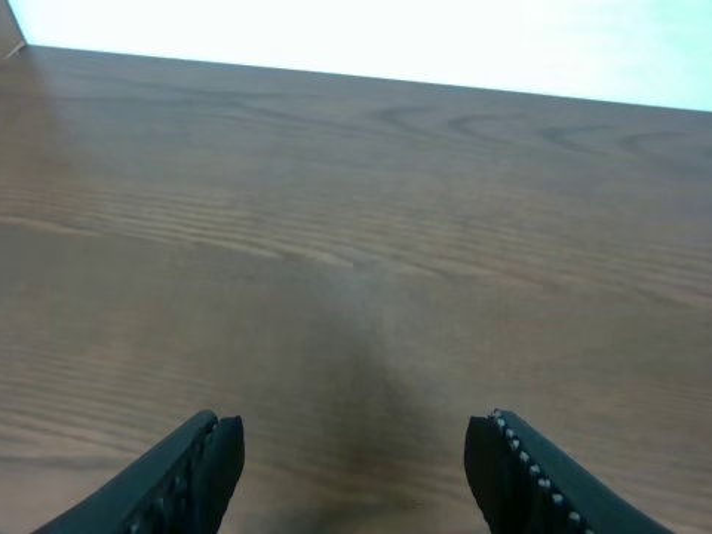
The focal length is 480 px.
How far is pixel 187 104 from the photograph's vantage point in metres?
0.59

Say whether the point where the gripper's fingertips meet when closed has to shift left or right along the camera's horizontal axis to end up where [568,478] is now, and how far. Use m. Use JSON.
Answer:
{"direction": "right", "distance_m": 0.030}

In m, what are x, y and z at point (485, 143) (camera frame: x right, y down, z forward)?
(0.148, -0.142, 0.550)

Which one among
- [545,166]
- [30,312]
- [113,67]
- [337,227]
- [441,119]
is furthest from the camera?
[113,67]

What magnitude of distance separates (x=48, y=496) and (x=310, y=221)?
281mm

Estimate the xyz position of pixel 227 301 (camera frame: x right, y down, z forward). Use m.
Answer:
(-0.101, 0.028, 0.382)

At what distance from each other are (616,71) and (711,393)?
43.8cm

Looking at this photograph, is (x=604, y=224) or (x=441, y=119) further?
(x=441, y=119)

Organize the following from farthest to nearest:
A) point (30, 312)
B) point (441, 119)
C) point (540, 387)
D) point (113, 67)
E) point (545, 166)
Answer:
point (113, 67)
point (441, 119)
point (545, 166)
point (30, 312)
point (540, 387)

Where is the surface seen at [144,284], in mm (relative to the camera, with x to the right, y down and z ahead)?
(-172, 14, 391)

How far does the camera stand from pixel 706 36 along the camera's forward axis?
56.4 centimetres

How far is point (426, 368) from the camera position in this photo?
34.6cm

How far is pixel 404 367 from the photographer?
347mm

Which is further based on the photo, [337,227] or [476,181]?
[476,181]

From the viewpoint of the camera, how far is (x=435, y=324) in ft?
1.23

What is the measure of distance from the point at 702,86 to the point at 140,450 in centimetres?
73.5

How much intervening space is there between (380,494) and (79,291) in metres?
0.28

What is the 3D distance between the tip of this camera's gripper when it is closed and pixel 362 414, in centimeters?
23.4

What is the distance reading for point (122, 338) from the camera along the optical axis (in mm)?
354

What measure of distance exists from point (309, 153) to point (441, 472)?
1.164 ft

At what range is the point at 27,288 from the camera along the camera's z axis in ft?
1.26

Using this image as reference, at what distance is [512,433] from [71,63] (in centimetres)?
77.3

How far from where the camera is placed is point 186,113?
0.57 m

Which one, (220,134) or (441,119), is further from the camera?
(441,119)

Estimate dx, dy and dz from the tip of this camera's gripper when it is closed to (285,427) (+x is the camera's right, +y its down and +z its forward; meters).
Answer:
(-0.045, 0.070, 0.217)

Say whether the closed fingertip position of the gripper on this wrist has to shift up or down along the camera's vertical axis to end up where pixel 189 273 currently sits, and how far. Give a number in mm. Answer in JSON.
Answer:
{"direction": "up", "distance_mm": 28}

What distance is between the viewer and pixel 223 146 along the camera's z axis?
529 mm
